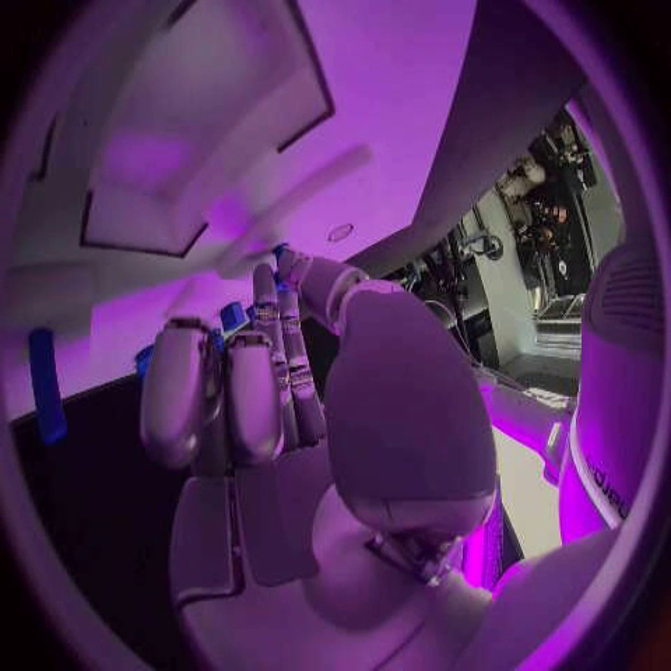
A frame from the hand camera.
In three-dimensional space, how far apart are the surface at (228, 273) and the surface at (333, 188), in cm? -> 8.6 cm
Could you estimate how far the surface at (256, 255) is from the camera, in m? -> 0.118 m
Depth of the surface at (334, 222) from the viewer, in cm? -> 13.2 cm
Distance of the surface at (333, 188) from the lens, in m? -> 0.095 m
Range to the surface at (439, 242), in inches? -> 19.2 in
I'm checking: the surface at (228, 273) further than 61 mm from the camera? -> yes
